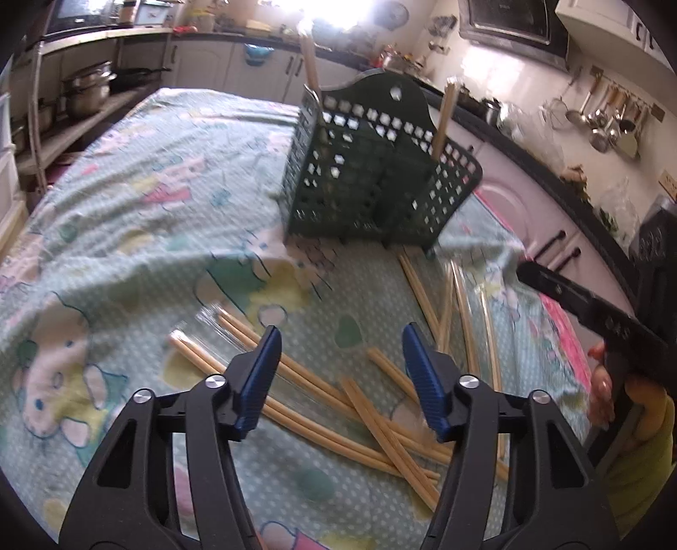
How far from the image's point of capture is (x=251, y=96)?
133.2cm

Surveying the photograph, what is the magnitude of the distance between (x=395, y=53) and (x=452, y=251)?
193.0 centimetres

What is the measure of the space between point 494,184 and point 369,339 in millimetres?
658

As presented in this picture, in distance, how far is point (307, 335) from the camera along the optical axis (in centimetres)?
17.0

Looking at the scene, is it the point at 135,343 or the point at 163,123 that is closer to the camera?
the point at 135,343

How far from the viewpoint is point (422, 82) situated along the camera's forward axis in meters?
1.047

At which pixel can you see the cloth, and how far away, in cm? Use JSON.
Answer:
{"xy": [127, 203], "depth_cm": 18.0}

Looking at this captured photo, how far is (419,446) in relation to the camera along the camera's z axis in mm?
135

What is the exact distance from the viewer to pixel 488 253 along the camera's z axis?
1.105 ft

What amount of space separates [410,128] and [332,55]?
5.136 ft

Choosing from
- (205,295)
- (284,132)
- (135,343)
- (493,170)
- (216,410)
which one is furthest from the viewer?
(493,170)

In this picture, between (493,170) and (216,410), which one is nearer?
(216,410)

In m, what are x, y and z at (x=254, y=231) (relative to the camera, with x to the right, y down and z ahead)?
(-0.073, -0.033, 0.218)

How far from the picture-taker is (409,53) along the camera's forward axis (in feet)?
5.207

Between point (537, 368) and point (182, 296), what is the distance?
0.355 metres

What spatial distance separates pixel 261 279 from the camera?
0.603 ft

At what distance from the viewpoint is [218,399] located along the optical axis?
67 millimetres

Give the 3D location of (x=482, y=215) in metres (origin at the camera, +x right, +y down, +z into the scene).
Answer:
(0.302, -0.113, 0.476)
